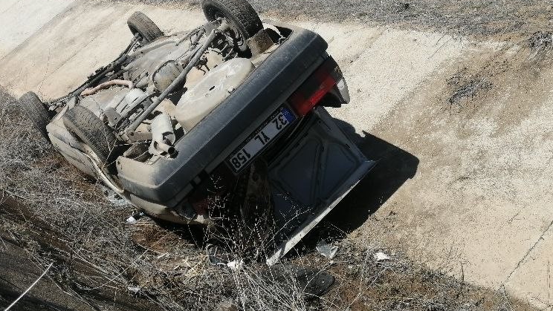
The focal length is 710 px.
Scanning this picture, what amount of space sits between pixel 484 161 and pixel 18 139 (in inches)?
216

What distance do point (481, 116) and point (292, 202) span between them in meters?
2.11

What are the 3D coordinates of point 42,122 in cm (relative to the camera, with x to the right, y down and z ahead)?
(-242, -34, 717)

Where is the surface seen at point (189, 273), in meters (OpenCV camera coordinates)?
(-0.66, 0.90, 5.42)

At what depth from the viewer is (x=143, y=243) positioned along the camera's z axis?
6.16 m

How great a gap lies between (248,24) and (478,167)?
228cm

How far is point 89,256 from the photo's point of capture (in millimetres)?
5571

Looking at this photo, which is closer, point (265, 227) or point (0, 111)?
point (265, 227)

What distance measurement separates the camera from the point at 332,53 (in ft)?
28.2

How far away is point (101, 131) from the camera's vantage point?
5354 mm

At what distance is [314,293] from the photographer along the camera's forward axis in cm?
502

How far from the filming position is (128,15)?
494 inches

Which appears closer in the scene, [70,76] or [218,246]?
[218,246]

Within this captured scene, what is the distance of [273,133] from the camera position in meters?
5.08

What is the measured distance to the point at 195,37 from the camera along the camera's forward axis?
6.36 metres

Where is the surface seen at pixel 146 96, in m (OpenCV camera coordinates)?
(-1.07, -0.48, 5.77)

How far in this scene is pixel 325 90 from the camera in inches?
209

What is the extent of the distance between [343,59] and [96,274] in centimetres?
429

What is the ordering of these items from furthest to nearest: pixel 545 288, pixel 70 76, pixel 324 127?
pixel 70 76 > pixel 324 127 > pixel 545 288

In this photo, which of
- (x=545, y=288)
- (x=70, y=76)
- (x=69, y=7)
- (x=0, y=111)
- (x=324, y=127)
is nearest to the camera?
(x=545, y=288)

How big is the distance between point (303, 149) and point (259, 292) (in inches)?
53.9

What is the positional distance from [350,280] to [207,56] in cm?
228
